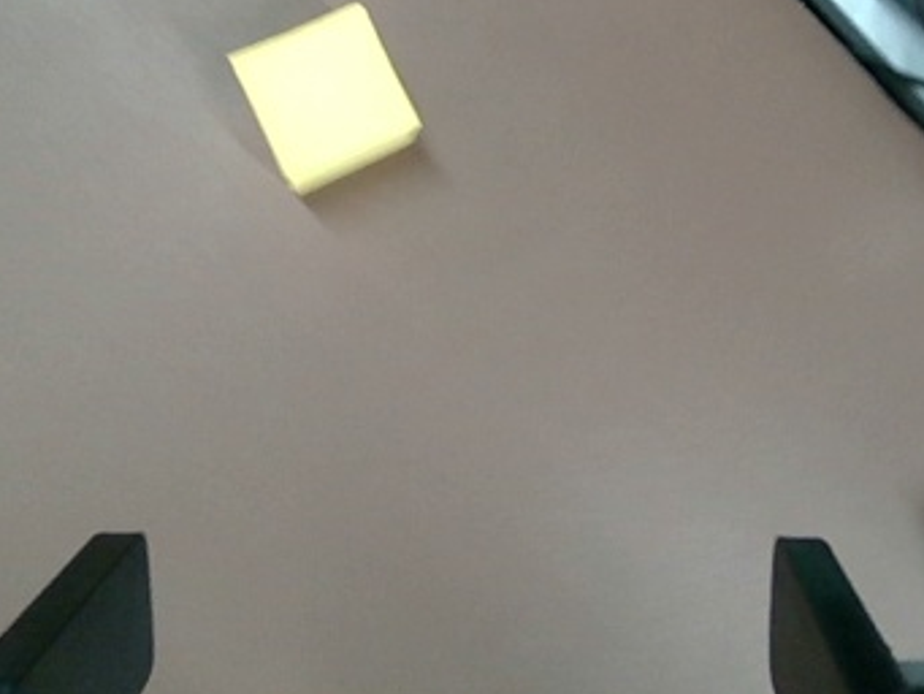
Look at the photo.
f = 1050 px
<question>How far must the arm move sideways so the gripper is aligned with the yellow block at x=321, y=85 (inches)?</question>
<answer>3.2 inches to the left</answer>
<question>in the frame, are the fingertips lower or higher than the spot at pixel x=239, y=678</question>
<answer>higher</answer>
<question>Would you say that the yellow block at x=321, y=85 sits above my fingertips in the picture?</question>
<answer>yes</answer>
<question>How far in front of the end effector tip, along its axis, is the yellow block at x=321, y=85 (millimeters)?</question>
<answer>308 millimeters</answer>
